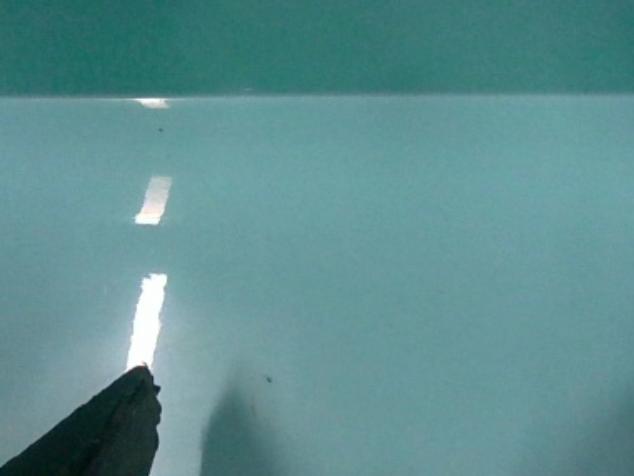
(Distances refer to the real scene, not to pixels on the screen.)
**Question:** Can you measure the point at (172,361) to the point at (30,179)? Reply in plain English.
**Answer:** The estimated distance from the point at (30,179) to the point at (172,361) is 4.7 cm.

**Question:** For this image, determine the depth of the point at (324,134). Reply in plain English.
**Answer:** The point at (324,134) has a depth from the camera of 12.7 cm.

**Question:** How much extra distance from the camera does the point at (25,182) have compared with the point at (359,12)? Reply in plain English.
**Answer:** The depth offset of the point at (25,182) relative to the point at (359,12) is 2.6 cm.

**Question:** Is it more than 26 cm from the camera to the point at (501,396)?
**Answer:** No.

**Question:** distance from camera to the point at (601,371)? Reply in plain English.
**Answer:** The distance from the camera to the point at (601,371) comes out to 10.7 cm.

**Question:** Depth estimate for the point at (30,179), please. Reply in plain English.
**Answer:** In this image, the depth of the point at (30,179) is roughly 13.3 cm.

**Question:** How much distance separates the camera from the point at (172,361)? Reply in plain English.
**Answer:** The range from the camera to the point at (172,361) is 11.8 cm.

